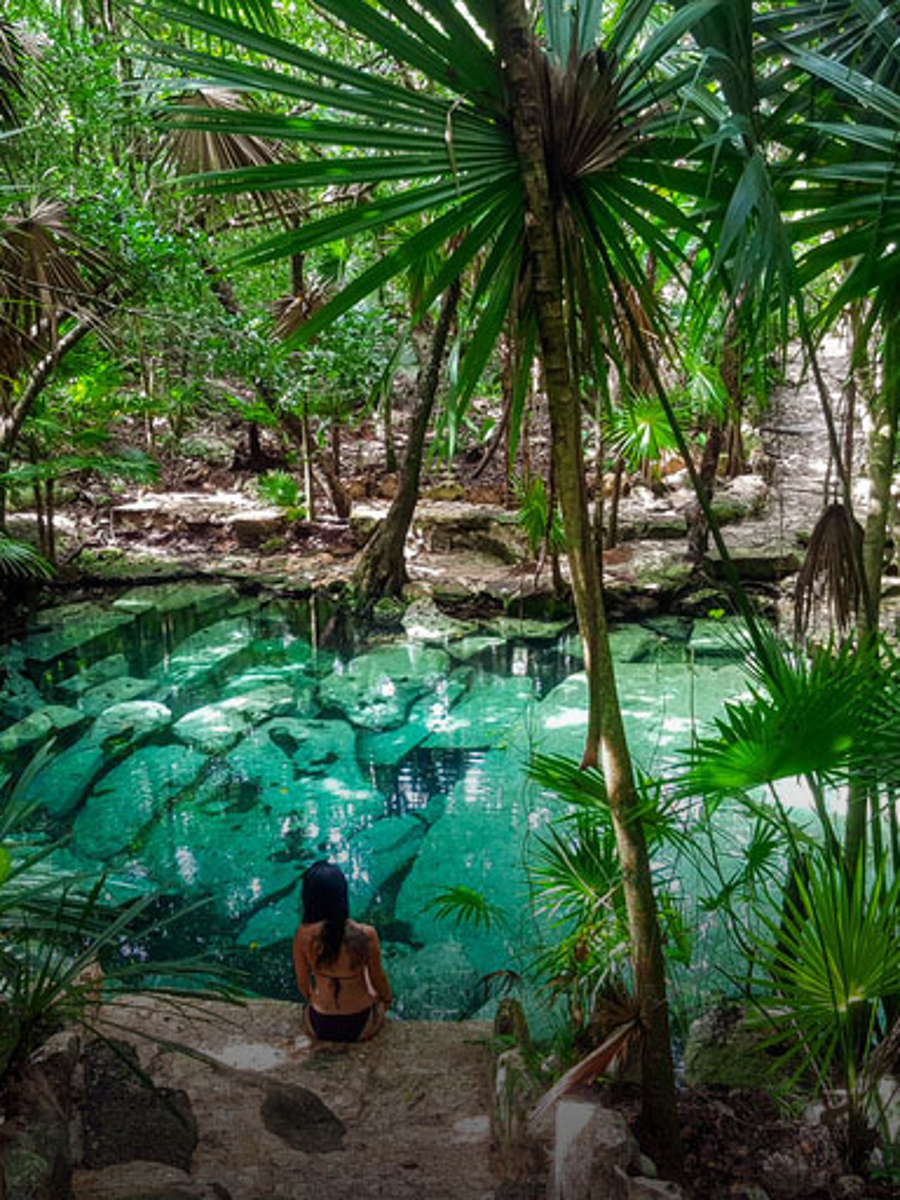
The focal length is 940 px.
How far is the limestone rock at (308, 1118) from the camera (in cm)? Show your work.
Endpoints: (264, 1091), (343, 1146)
Actual size ≈ 30.3 cm
Size in the image = √((343 - 264)² + (1146 - 1091)²) = 96 px
Depth = focal length × actual size / size in the image = 940 × 30.3 / 96 = 296.7 cm
